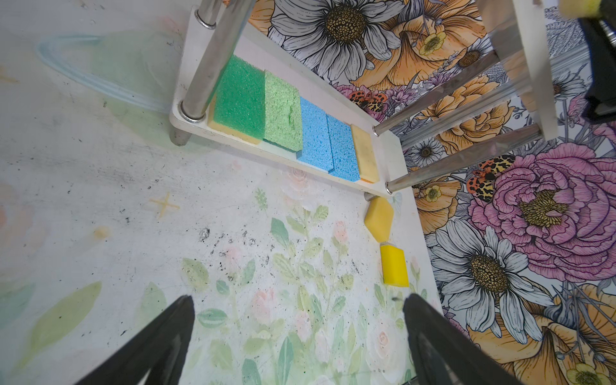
depth to pixel (446, 367): 7.9 centimetres
depth to pixel (211, 103): 26.8 centimetres
depth to pixel (45, 136): 21.8 centimetres
depth to pixel (129, 322): 21.5 centimetres
depth to pixel (81, 153): 23.2 centimetres
depth to pixel (70, 18): 26.5 centimetres
pixel (180, 184) range from camera: 28.7 centimetres
